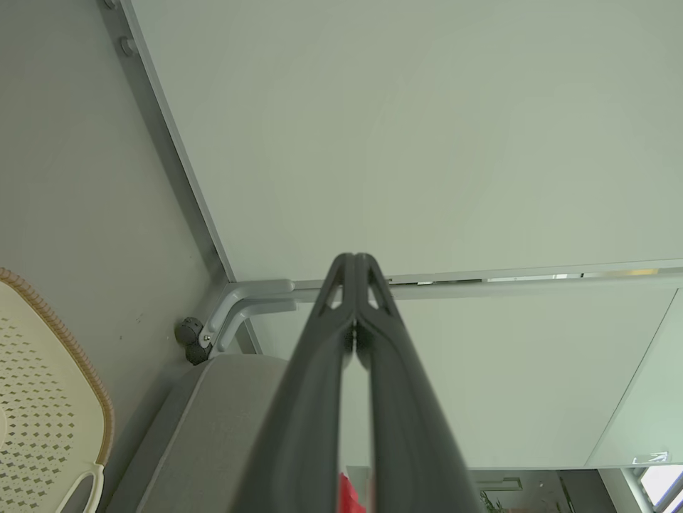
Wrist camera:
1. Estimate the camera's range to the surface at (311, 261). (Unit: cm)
Its depth is about 89.8 cm.
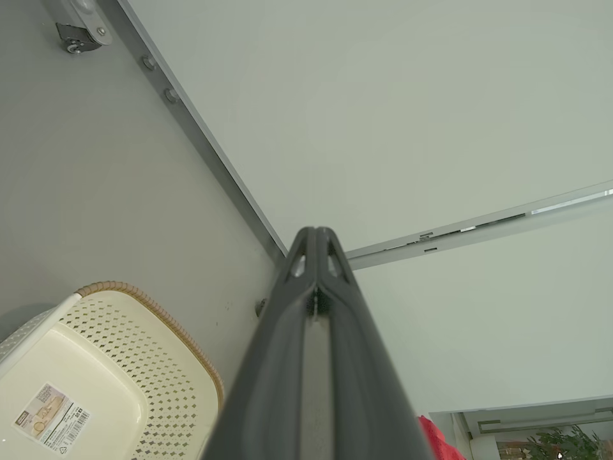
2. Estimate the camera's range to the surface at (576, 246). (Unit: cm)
Its depth is about 81.9 cm.
